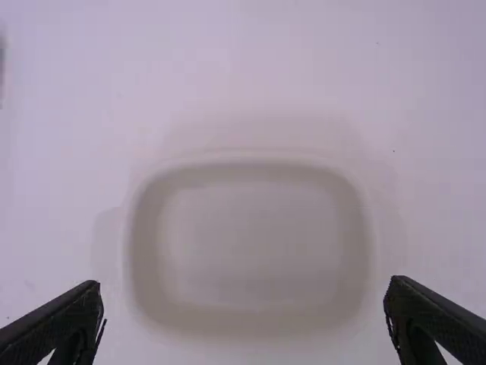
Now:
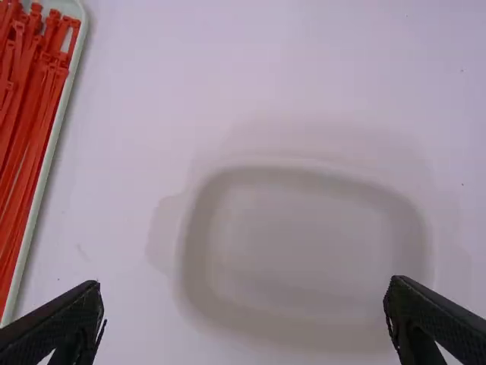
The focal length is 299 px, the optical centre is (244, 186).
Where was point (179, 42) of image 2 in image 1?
[99, 49]
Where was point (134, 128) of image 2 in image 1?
[65, 145]
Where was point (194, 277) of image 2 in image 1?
[148, 287]
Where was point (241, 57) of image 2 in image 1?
[165, 57]
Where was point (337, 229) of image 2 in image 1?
[284, 214]
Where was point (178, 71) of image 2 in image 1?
[103, 80]
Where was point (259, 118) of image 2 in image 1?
[192, 116]
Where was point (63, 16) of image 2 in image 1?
out of view
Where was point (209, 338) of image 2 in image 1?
[174, 344]
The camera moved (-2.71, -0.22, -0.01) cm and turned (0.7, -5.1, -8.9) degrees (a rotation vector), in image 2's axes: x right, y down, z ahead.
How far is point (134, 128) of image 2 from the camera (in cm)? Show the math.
Same point in image 1: (65, 145)
Lens distortion: small
With the camera's turn undone = (65, 145) rotated by (-0.7, 5.1, 8.9) degrees = (107, 127)
Parallax in x = 107 - 134 = -27 px
Pixels from centre = 107 - 244 = -137 px
Depth = (focal length * move right - pixels from centre * move ahead) / parallax = (299 * (-2.71) - (-137) * (-0.01)) / (-27) = (-810.29 - 1.37) / (-27) = -811.66 / (-27) = 30.1 cm
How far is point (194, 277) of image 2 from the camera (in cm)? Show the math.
Same point in image 1: (148, 287)
Lens distortion: small
With the camera's turn undone = (148, 287) rotated by (-0.7, 5.1, 8.9) degrees = (162, 275)
Parallax in x = 162 - 194 = -32 px
Pixels from centre = 162 - 244 = -82 px
Depth = (focal length * move right - pixels from centre * move ahead) / parallax = (299 * (-2.71) - (-82) * (-0.01)) / (-32) = (-810.29 - 0.82) / (-32) = -811.11 / (-32) = 25.3 cm
